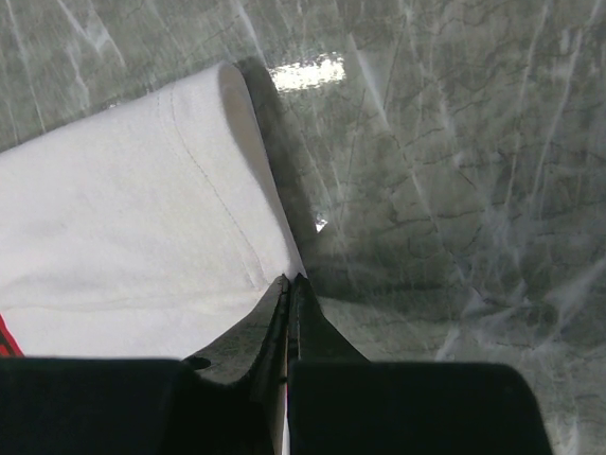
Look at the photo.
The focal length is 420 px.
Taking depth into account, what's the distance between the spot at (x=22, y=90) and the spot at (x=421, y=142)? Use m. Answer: 0.162
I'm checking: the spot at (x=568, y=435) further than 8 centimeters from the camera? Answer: yes
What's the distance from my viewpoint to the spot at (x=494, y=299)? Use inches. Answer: 5.0
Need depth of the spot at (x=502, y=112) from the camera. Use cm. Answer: 10.5
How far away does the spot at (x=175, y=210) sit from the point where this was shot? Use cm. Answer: 15.5
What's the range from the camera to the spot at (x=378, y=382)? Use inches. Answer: 1.3
